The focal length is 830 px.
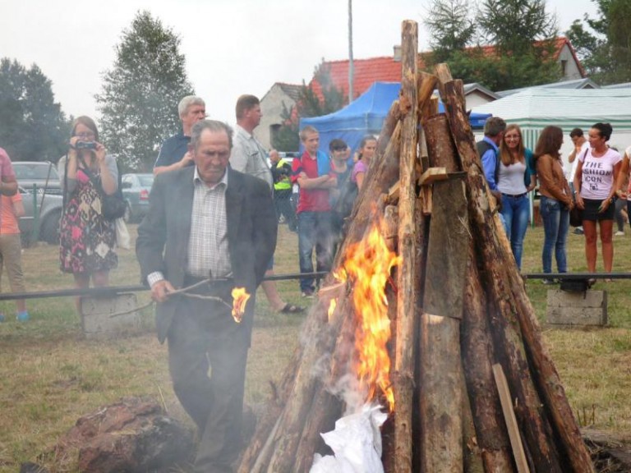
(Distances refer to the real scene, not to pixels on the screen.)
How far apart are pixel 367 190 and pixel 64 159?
4157 millimetres

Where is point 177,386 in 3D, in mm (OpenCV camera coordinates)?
(-782, 847, 4676)

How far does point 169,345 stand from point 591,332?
4544mm

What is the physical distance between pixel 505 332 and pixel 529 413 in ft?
1.19

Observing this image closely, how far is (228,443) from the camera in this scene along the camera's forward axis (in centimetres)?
448

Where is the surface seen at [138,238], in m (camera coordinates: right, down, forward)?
(-1.00, 0.01, 4.68)

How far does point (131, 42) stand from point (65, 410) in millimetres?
3638

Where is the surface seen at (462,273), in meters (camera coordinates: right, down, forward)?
(0.62, 0.15, 3.50)

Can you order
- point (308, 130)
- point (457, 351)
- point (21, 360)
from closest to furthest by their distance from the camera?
point (457, 351), point (21, 360), point (308, 130)

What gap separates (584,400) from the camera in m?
5.60

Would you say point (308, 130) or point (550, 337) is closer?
point (550, 337)

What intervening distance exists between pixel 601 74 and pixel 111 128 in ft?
136

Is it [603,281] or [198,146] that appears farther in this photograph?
[603,281]

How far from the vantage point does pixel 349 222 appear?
403 cm

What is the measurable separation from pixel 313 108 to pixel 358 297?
449 cm

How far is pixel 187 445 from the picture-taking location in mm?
4750

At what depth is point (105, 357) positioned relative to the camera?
6996 mm

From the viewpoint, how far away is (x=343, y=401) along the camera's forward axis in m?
3.69

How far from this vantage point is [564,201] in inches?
384

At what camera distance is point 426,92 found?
12.6 ft

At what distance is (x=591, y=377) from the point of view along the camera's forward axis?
6.19m

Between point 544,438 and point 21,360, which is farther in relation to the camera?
point 21,360

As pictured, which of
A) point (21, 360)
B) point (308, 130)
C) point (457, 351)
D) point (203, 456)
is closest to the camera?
point (457, 351)
